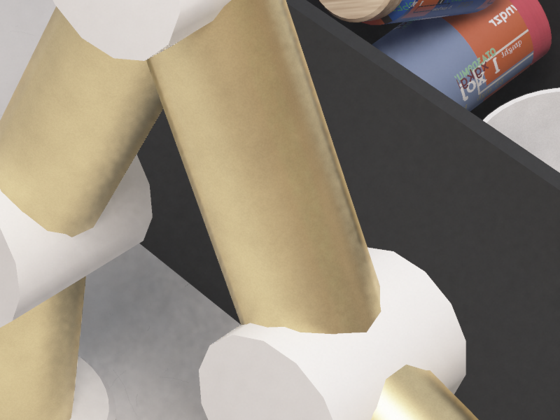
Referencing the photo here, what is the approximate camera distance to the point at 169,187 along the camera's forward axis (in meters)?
1.24

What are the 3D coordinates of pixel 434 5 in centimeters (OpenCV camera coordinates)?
(8.5, -11.2, 119.6)

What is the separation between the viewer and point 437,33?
4.112 ft

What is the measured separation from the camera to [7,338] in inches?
41.48

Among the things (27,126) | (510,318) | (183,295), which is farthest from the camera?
(183,295)

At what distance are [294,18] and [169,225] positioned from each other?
196 millimetres

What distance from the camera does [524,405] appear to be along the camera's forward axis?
1093 millimetres

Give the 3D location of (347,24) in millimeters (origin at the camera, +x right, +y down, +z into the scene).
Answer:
(42, -116, 1368)

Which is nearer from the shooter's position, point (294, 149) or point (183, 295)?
point (294, 149)

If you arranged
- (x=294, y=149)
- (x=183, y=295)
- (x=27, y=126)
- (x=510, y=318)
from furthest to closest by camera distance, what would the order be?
(x=183, y=295) > (x=510, y=318) > (x=27, y=126) > (x=294, y=149)

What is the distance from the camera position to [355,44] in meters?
1.09

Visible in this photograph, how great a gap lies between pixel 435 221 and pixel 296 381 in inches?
7.98

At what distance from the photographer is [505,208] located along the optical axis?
41.26 inches

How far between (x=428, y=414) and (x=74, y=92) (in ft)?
0.67

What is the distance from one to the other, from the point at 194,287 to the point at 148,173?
7.2 centimetres

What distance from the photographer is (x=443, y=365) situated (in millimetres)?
954

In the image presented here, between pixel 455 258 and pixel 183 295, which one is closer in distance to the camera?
pixel 455 258

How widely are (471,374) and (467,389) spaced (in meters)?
0.01

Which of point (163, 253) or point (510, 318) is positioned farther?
point (163, 253)

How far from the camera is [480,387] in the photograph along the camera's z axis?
111.2 cm

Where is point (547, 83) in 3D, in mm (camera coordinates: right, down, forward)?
(165, -78, 1349)

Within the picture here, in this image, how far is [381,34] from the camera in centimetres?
140.5

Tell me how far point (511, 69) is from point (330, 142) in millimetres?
377
